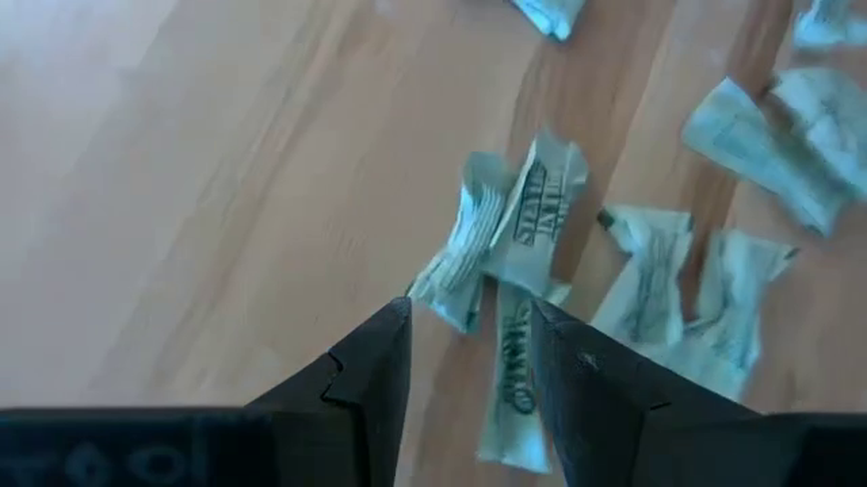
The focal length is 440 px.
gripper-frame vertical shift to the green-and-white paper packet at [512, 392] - down 37 mm
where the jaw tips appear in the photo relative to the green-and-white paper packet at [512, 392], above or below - above
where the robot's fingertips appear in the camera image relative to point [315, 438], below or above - above
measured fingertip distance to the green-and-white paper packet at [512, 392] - 44 mm
